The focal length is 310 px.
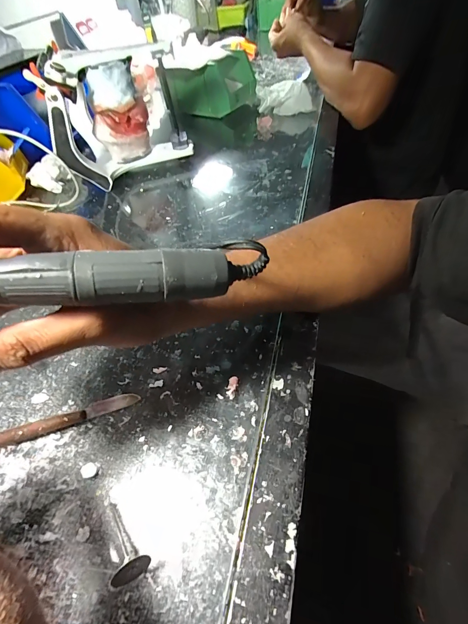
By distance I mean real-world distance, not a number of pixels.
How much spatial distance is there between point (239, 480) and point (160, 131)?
1060 millimetres

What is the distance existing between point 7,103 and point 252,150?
1.232ft

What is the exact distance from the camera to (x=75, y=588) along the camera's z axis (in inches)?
7.05

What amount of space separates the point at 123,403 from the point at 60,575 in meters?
0.103

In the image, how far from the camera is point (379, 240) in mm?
258

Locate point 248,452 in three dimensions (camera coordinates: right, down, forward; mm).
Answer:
(11, 98, 216)

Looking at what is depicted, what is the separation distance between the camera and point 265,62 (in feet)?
2.985

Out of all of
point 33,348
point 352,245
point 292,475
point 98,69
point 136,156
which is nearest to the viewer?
point 33,348

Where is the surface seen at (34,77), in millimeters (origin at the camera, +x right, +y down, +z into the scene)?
(-225, -265, 362)

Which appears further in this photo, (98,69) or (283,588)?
(98,69)

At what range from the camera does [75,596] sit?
0.177 m

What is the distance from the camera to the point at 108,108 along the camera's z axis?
1.388 feet

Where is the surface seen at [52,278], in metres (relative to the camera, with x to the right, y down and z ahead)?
(-0.081, -0.015, 0.142)

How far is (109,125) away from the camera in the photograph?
437mm

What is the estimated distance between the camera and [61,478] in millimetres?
218

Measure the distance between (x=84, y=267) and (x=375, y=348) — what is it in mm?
1098

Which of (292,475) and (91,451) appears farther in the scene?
(91,451)

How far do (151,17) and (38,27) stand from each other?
1.432ft

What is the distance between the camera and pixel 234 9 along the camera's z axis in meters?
1.241

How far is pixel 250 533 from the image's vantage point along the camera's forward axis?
0.613 feet

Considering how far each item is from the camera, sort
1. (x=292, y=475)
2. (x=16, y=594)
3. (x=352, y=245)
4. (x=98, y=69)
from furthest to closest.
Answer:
1. (x=98, y=69)
2. (x=352, y=245)
3. (x=292, y=475)
4. (x=16, y=594)

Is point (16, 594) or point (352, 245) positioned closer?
point (16, 594)

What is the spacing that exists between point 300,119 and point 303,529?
679mm
